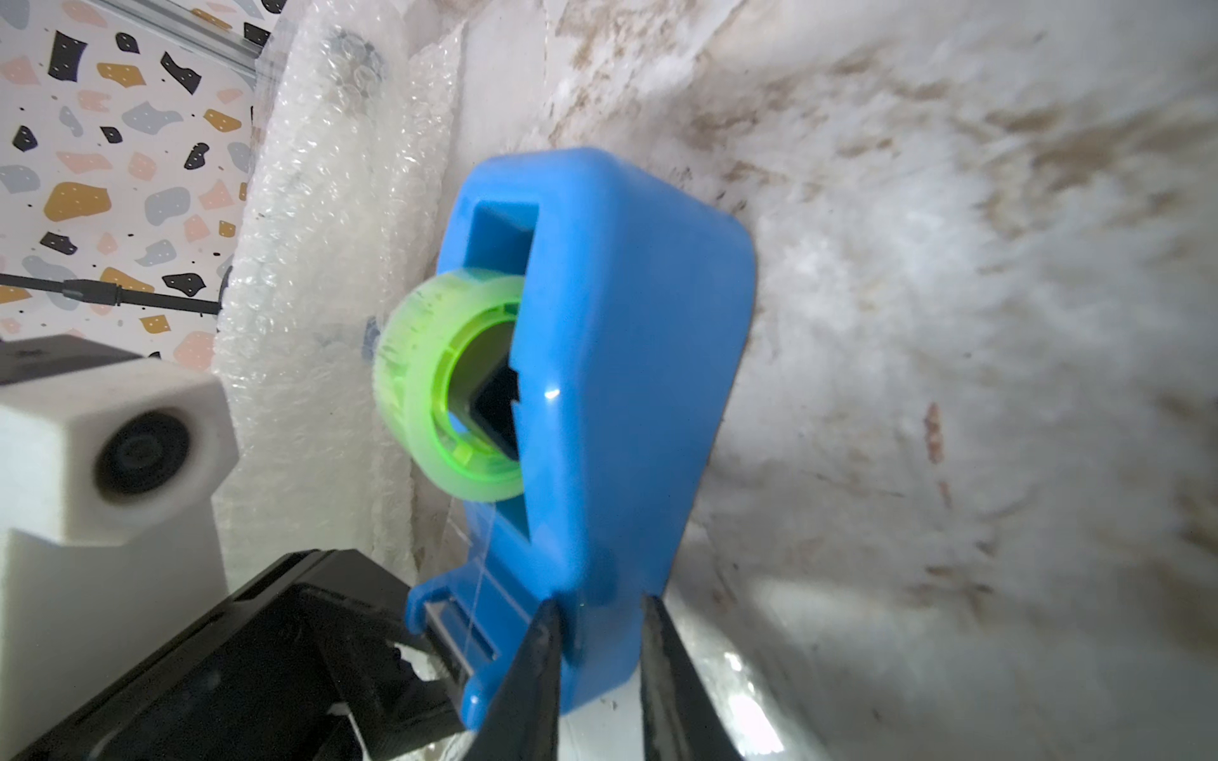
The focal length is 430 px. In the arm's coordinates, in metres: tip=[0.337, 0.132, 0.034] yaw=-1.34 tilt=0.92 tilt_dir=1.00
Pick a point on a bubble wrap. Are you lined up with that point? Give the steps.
Bubble wrap: at (332, 257)
Where the gripper would land if lowered straight down: (602, 621)
Error right in the picture ≈ -0.139 m
Error up in the picture ≈ 0.112 m
Picture right, in the arm's axes = (cos(yaw), sin(yaw)) = (cos(-1.34), sin(-1.34)) = (0.229, -0.973)
Picture up, in the arm's axes = (-sin(yaw), cos(yaw)) = (0.973, 0.229)
Move = error right * picture right + error up * picture up = -0.139 * (0.229, -0.973) + 0.112 * (0.973, 0.229) = (0.077, 0.161) m
Goal = tip + move = (0.337, 0.132) + (0.077, 0.161) = (0.414, 0.293) m
Length of the move = sqrt(0.077^2 + 0.161^2) = 0.178 m
Lined up (within 0.02 m)? 0.178 >= 0.02, so no
